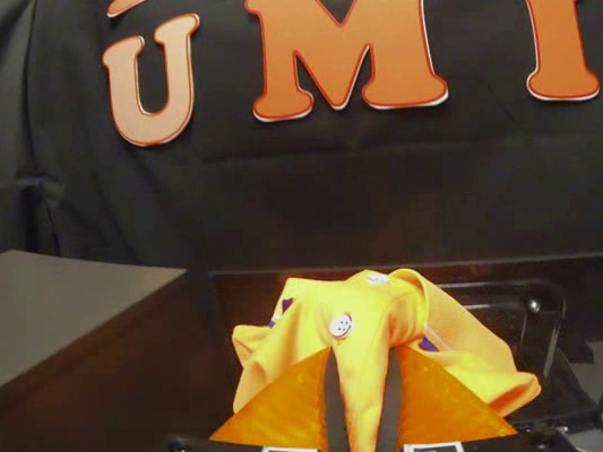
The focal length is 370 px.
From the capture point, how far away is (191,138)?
0.790 metres

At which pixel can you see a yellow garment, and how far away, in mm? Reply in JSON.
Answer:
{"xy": [375, 331], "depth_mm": 128}

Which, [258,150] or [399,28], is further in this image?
[258,150]

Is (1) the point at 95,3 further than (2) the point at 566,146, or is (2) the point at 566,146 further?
(1) the point at 95,3

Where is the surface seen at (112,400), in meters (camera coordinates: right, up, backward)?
(-0.142, -0.145, -0.214)

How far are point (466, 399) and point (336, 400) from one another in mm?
40

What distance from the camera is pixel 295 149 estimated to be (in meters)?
0.715

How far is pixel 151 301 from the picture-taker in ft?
0.925

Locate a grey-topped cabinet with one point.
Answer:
(14, 331)

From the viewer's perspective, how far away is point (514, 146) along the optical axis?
1.929 feet

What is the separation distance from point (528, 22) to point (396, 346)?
73.7cm

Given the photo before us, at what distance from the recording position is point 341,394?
107 millimetres

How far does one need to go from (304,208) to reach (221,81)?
36.0 cm

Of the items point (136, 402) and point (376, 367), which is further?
point (136, 402)

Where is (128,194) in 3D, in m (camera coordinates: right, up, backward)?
(-0.471, 0.086, -0.924)

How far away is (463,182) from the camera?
2.087ft

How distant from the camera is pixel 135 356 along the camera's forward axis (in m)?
0.250

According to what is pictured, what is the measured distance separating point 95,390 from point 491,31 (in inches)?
31.91

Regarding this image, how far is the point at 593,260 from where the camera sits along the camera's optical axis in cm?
20.1
